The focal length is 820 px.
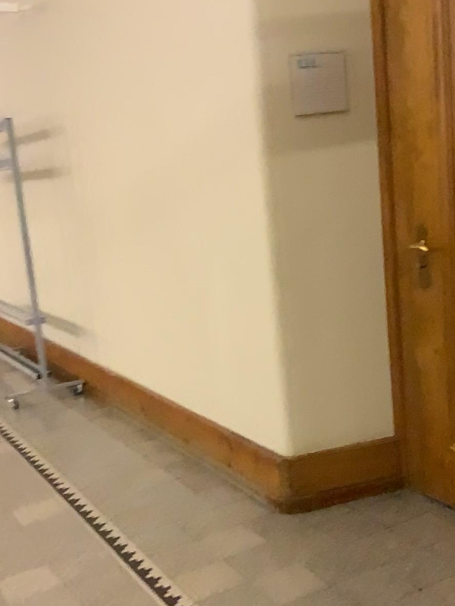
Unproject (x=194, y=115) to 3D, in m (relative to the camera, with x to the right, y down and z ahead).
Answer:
(-0.13, -0.77, 3.38)

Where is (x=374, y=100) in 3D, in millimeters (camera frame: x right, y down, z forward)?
(561, -771, 3099)

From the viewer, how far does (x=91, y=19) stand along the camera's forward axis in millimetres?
4184

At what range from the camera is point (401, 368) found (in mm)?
3218

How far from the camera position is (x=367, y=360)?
10.6 ft

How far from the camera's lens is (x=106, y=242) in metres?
4.52

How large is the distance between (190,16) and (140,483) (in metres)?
2.03

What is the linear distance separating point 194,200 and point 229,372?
2.45 ft

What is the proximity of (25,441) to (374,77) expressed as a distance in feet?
8.79

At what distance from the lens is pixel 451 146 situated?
2.77 m

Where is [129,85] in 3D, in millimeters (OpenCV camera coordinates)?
(-459, -1023, 3882)

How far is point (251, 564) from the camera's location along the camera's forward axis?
283 centimetres

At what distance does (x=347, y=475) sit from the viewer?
10.6ft

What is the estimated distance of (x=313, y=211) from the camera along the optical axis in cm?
309

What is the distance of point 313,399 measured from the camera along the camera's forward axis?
3.19m

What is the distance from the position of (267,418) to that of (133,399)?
1.52m

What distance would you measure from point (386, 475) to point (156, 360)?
4.62 feet
